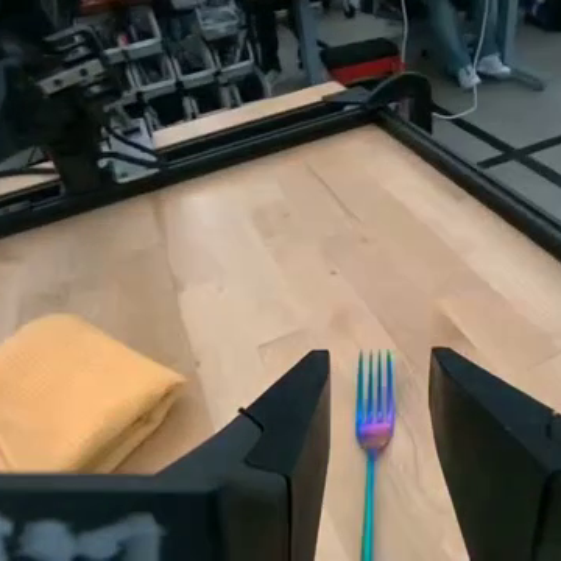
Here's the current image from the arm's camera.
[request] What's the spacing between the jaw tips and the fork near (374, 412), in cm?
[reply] about 21.8 cm
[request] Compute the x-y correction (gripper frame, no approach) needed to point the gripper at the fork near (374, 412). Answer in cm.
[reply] right by 1.7 cm; down by 13.3 cm
